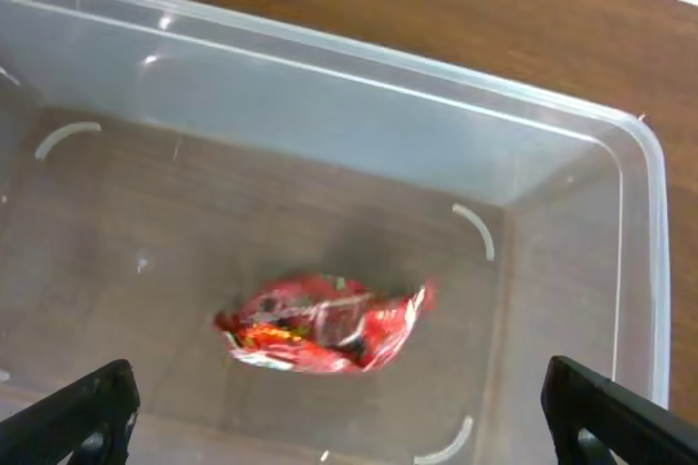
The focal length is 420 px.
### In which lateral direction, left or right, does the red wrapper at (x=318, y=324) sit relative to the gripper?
left

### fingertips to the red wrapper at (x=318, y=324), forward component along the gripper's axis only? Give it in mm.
approx. 86 millimetres

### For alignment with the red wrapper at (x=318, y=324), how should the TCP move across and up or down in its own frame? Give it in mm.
11 millimetres to the left, 52 millimetres down

